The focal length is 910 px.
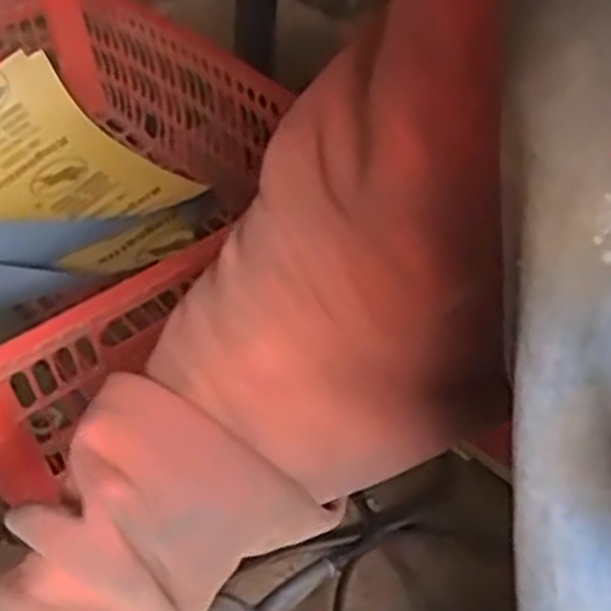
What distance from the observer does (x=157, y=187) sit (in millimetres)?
812

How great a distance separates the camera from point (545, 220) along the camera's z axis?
207 millimetres

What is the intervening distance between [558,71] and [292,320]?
0.15 meters

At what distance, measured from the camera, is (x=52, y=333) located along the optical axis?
50.5cm

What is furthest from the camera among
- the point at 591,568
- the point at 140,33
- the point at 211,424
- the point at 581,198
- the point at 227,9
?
the point at 227,9

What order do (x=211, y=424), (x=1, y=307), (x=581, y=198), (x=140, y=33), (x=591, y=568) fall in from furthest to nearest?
1. (x=140, y=33)
2. (x=1, y=307)
3. (x=211, y=424)
4. (x=591, y=568)
5. (x=581, y=198)

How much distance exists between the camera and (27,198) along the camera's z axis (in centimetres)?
81.5

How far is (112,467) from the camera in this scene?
31.0cm

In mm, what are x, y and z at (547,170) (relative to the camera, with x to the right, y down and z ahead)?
(50, -28, 202)

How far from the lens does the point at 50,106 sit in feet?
2.85

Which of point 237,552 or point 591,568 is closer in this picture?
point 591,568

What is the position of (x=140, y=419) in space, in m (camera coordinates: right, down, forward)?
(-0.059, 0.040, 0.317)

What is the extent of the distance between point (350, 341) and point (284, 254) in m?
0.04

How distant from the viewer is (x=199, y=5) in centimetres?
142.0

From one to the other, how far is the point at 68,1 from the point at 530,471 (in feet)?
2.31

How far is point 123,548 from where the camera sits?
0.31m

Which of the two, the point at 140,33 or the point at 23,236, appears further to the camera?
the point at 140,33

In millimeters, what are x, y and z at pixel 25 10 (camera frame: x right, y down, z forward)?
(-263, -276, 859)

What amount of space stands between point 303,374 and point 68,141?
1.979 ft

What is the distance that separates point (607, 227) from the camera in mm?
201

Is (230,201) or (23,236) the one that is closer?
(23,236)

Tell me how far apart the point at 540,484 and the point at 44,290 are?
1.732ft

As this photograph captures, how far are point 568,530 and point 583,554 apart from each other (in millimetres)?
17
